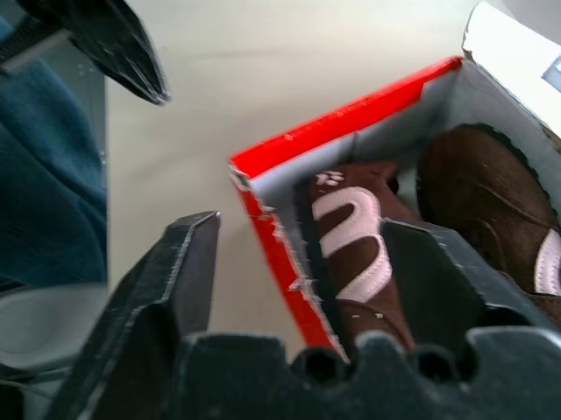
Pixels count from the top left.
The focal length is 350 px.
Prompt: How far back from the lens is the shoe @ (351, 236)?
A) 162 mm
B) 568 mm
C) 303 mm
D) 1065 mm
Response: A

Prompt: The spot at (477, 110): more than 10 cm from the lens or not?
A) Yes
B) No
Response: A

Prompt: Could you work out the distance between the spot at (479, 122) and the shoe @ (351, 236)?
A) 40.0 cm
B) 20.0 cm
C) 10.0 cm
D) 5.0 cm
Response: C

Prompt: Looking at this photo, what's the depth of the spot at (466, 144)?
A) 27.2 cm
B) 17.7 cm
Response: B

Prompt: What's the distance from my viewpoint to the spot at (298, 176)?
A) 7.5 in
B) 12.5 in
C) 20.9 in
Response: A

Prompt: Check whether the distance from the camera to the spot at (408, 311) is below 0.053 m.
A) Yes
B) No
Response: B

